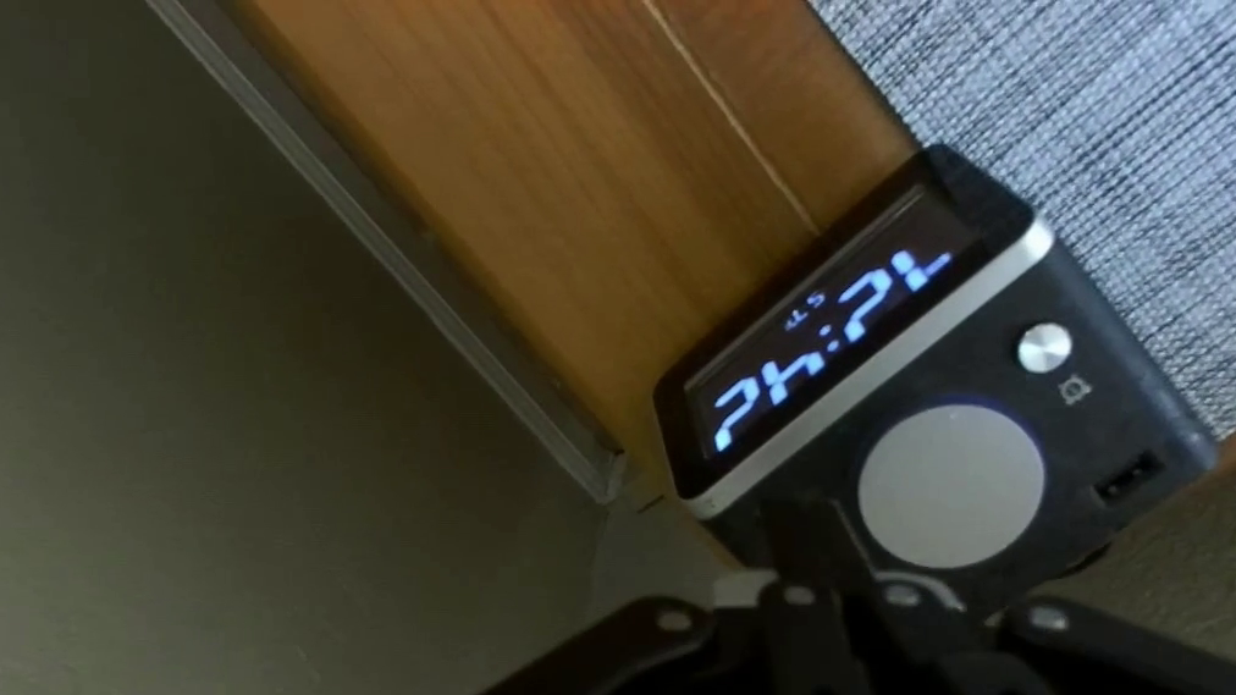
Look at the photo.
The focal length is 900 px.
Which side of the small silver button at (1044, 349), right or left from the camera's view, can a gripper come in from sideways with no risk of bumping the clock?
right

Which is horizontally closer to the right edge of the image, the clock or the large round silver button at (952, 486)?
the large round silver button

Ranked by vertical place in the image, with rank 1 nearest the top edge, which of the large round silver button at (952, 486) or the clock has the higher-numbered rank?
the large round silver button

